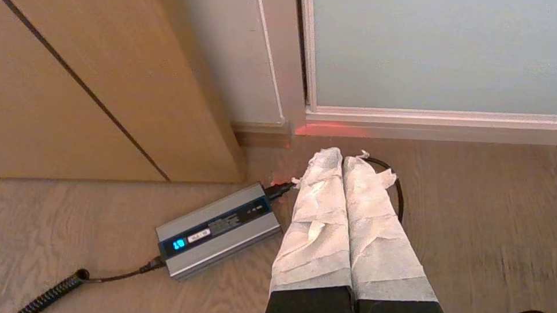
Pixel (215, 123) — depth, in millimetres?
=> 598 millimetres
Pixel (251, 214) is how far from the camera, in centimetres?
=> 72.9 centimetres
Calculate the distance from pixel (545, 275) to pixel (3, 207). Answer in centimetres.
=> 113.1 centimetres
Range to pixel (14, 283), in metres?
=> 0.771 metres
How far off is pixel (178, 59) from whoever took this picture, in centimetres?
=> 47.3 centimetres
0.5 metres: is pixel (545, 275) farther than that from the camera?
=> Yes
